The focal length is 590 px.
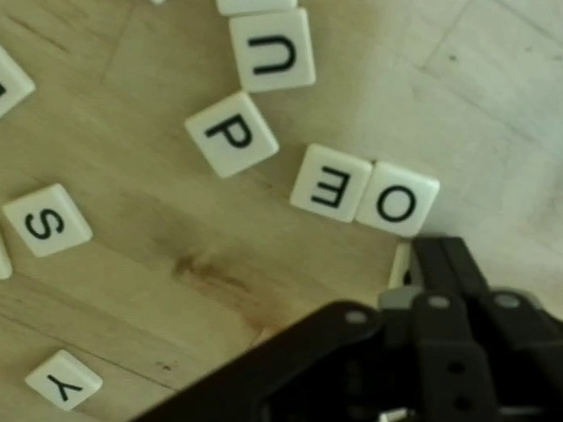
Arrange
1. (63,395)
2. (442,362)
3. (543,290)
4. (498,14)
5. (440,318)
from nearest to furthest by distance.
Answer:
(442,362), (440,318), (498,14), (543,290), (63,395)

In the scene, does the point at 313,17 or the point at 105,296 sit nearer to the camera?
the point at 313,17

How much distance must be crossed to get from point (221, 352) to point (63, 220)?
0.066 m

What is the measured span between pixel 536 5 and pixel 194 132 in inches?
3.58

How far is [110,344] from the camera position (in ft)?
0.658

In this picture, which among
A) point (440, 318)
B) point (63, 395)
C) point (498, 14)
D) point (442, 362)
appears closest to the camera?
point (442, 362)

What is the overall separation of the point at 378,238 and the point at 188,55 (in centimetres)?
7.3

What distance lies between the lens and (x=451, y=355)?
9.8 cm

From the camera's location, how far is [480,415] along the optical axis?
0.083 m

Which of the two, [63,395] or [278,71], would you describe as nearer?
[278,71]

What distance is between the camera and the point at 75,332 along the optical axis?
20.0 centimetres

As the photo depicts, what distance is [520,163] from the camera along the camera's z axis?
0.156 m

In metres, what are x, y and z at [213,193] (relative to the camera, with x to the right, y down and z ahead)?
(-0.019, -0.005, 0.171)

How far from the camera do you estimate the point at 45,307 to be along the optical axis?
196 millimetres

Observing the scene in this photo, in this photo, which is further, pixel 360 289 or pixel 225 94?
pixel 360 289

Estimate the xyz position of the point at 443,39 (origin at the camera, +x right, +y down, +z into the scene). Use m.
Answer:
(0.040, -0.042, 0.144)

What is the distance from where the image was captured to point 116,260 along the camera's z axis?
18.5 centimetres

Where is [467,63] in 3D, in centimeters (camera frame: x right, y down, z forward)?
(4.7, -3.7, 14.6)

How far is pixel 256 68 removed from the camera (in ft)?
0.487

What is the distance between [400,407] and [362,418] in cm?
1.0

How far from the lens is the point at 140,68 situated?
156 mm

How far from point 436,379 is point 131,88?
110 millimetres

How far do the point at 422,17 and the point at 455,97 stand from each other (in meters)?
0.022
